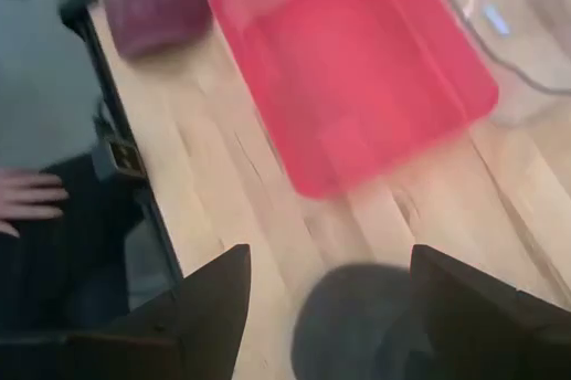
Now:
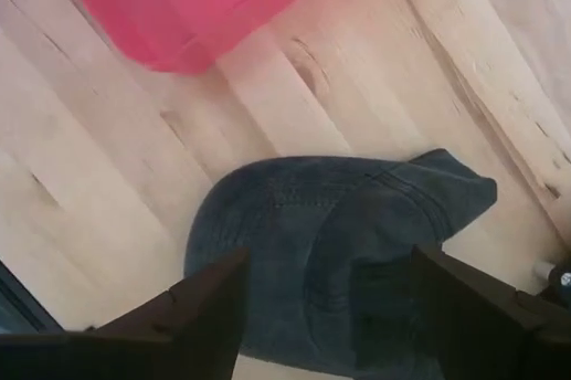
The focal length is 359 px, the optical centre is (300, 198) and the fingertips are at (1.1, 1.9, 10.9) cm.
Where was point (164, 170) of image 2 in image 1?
[297, 255]
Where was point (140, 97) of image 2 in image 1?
[294, 207]
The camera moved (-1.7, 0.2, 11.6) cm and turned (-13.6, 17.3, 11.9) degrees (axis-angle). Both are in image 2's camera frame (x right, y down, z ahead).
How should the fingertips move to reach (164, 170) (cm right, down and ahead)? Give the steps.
Same point in image 1: (297, 255)
Lens distortion: small, but the point shifts too little to triangulate reliably
Estimated depth ≈ 25.1 cm
Right of the camera = (x - centre x) × depth / focal length = (164 - 300) × 25.1 / 359 = -9.5 cm
Down from the camera = (y - centre y) × depth / focal length = (170 - 198) × 25.1 / 359 = -2.0 cm
From the fingertips = (right, down, depth) - fingertips = (-9.5, -2.0, 25.1) - (1.1, 1.9, 10.9) = (-10.6, -3.9, 14.2) cm
Is that point where the fingertips would close? no
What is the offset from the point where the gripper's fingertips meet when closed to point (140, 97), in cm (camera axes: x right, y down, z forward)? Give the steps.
Same point in image 1: (294, 207)
Lens distortion: small
Without the rotation = (294, 207) rotated by (13.6, -17.3, -11.9) degrees = (173, 132)
Shift in y = 132 - 97 = 35 px
Pixels from centre = 132 - 198 = -66 px
Depth = (focal length × move down - pixels from centre × move ahead) / shift = (359 × 0.2 - (-66) × 11.6) / 35 = (71.8 - (-765.6)) / 35 = 837.4 / 35 = 23.9 cm
Right of the camera = (x - centre x) × depth / focal length = (140 - 300) × 23.9 / 359 = -10.7 cm
Down from the camera = (y - centre y) × depth / focal length = (97 - 198) × 23.9 / 359 = -6.7 cm
From the fingertips = (right, down, depth) - fingertips = (-10.7, -6.7, 23.9) - (1.1, 1.9, 10.9) = (-11.8, -8.6, 13.0) cm
Is that point where the fingertips would close? no
